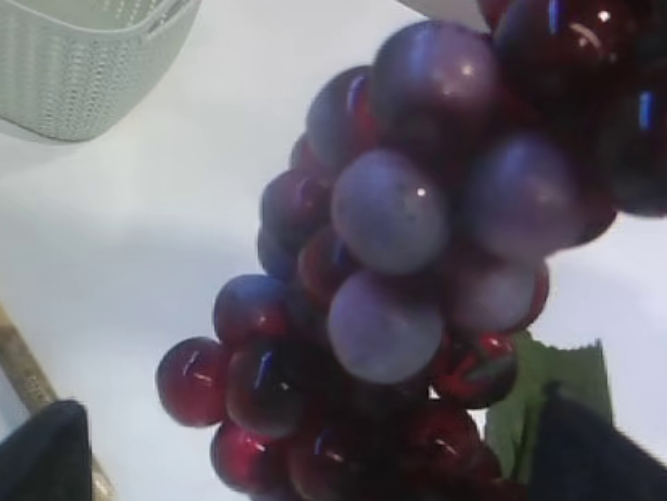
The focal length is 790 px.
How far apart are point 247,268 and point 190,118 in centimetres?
12.7

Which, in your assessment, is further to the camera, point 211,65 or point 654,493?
point 211,65

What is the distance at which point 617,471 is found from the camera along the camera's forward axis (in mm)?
96

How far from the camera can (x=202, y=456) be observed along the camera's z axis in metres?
0.370

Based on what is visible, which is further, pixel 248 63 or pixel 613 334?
pixel 248 63

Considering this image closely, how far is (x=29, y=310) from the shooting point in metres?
0.387

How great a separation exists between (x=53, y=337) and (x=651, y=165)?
13.16 inches

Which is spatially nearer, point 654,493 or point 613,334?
point 654,493

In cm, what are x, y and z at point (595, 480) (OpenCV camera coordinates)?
(3.2, 2.8, 9.9)

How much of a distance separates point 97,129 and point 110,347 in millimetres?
145

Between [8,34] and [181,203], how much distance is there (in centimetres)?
13.2

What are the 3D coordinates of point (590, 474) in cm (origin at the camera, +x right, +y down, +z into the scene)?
(3.2, 2.8, 10.1)

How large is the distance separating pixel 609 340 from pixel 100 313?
324mm

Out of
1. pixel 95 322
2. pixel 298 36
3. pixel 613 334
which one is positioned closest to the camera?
pixel 95 322

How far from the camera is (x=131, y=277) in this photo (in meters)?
0.421

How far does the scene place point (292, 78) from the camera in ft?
1.933

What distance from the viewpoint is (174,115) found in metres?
0.517

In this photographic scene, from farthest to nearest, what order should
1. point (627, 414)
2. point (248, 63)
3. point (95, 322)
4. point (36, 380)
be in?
point (248, 63) > point (627, 414) > point (95, 322) > point (36, 380)

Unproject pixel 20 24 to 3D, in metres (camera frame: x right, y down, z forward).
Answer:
(-0.155, -0.112, 0.388)

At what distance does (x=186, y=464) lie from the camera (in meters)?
0.364

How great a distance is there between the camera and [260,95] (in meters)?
0.562

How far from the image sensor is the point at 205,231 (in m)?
0.461

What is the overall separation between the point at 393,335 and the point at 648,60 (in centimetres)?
5.2
